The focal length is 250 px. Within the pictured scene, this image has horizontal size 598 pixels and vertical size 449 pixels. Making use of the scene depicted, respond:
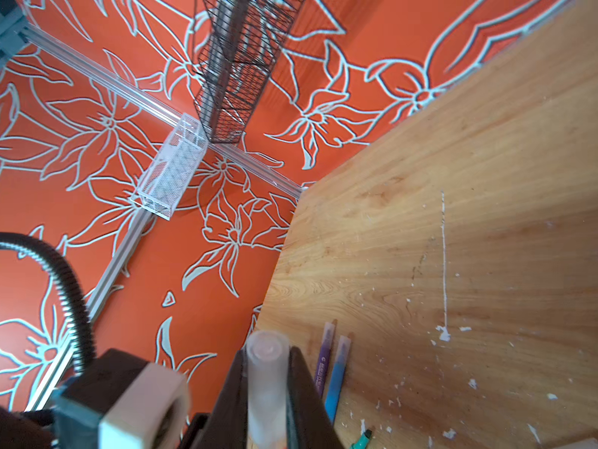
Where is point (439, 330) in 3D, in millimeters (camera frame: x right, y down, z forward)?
(141, 102, 282)

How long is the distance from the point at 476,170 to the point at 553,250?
125mm

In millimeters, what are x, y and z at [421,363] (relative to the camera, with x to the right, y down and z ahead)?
(124, 134, 282)

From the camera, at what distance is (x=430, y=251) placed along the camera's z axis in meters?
0.34

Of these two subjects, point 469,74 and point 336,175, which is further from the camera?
point 336,175

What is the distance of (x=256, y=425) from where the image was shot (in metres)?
0.09

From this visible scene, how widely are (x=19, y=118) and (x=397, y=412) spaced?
103.0 centimetres

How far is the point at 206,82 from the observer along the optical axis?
555mm

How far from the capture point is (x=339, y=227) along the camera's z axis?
1.834 ft

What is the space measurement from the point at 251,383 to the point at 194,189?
2.575ft

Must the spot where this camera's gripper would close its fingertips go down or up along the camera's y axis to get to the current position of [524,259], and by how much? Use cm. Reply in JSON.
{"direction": "up", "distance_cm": 2.0}

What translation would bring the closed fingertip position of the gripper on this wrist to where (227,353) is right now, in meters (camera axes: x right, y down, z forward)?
(-0.202, 0.308, 0.640)

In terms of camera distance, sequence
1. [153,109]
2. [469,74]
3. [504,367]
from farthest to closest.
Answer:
[153,109], [469,74], [504,367]

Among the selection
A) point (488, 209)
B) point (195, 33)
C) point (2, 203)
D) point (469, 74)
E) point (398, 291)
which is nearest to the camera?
point (488, 209)

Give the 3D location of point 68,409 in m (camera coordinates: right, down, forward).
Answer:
(-0.093, 0.070, 0.093)

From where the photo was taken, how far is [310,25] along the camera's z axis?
0.45m

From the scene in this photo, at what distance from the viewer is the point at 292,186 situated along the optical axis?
2.996ft

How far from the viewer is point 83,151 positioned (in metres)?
0.65

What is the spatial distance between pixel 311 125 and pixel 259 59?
198 mm

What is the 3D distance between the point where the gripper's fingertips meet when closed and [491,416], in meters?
0.22

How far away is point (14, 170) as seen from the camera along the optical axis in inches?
22.40

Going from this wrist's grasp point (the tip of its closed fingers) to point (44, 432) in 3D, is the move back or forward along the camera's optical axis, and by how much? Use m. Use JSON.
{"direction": "forward", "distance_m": 0.040}

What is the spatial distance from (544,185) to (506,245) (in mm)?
60

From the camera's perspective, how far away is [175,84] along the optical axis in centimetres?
65.5

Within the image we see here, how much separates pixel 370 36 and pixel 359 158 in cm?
23.9
